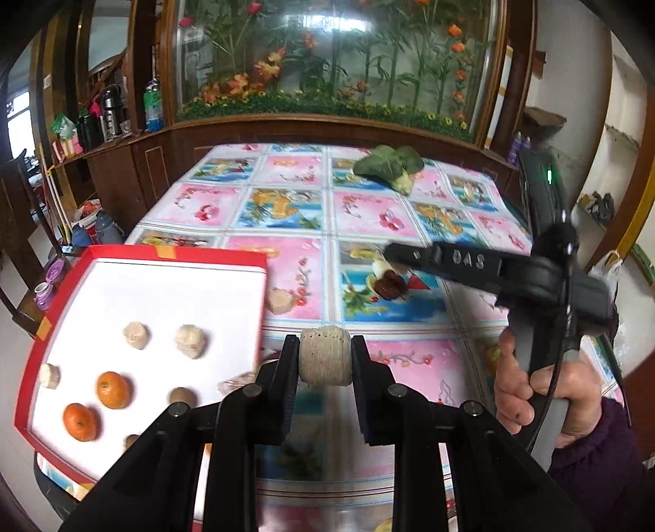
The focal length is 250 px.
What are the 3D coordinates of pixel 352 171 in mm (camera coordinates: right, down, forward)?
(60, -227, 508)

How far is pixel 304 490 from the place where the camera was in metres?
0.13

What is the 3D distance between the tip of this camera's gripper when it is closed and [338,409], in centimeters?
8.9

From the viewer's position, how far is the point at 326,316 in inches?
9.74

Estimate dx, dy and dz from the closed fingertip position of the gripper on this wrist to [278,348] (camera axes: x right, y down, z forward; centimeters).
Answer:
(-4.1, 2.9, 8.7)

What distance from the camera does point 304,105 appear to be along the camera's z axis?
109.9cm

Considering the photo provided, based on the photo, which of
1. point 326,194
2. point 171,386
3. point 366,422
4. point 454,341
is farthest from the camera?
point 326,194

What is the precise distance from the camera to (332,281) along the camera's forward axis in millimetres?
282

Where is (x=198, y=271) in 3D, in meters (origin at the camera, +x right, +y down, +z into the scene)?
(-0.143, -0.007, 0.261)

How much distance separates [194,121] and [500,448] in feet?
5.01

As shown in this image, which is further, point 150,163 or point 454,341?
point 150,163

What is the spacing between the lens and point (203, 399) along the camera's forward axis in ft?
0.55

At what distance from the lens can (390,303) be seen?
0.27m

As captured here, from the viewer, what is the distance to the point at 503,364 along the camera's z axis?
0.13 metres

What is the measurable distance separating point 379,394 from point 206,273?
24.1cm

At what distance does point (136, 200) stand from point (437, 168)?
1.54 meters

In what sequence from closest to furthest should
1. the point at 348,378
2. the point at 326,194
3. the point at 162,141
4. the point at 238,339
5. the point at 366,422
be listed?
the point at 366,422 < the point at 348,378 < the point at 238,339 < the point at 326,194 < the point at 162,141

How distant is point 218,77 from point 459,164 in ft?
4.73

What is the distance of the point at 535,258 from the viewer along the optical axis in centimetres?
9.2

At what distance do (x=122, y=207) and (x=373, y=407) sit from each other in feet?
5.75

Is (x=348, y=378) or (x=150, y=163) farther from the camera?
(x=150, y=163)

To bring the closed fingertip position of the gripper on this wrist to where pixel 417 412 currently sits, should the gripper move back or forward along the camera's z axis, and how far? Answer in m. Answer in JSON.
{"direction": "back", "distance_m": 0.065}

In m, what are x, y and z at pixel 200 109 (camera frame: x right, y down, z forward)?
(-0.673, -0.907, 1.026)

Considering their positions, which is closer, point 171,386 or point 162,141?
point 171,386

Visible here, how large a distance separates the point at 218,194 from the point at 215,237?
129 millimetres

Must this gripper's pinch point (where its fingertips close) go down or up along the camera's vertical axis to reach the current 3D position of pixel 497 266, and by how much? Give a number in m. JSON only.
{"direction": "up", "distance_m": 0.040}

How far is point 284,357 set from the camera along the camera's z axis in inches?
3.93
